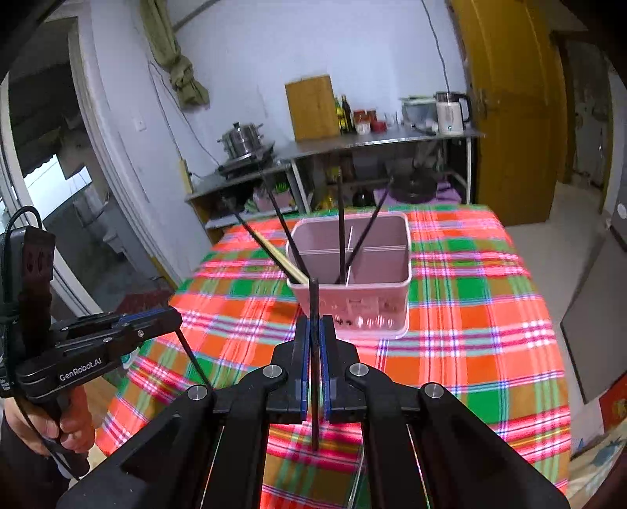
Question: What depth does the camera see the spot at pixel x=206, y=367 at?
A) 349 millimetres B) 758 millimetres
Answer: A

Question: how about the spot at pixel x=372, y=253, is it farther than 560 millimetres from the camera
A) Yes B) No
Answer: B

Question: How far from the camera would you say the spot at pixel x=510, y=305 is?
A) 271 millimetres B) 1474 millimetres C) 477 millimetres D) 838 millimetres
Answer: A

Question: The spot at pixel x=358, y=260 and the spot at pixel x=252, y=204: which one is nearer to the camera?
A) the spot at pixel x=252, y=204 B) the spot at pixel x=358, y=260
Answer: B

Question: How far back from the lens is the spot at pixel x=290, y=379?
A) 157 millimetres B) 78 millimetres C) 315 millimetres
Answer: B

Question: How far off is the spot at pixel x=381, y=191 from whoever took this picture?
A) 1526 millimetres B) 421 millimetres C) 646 millimetres D) 993 millimetres
Answer: A

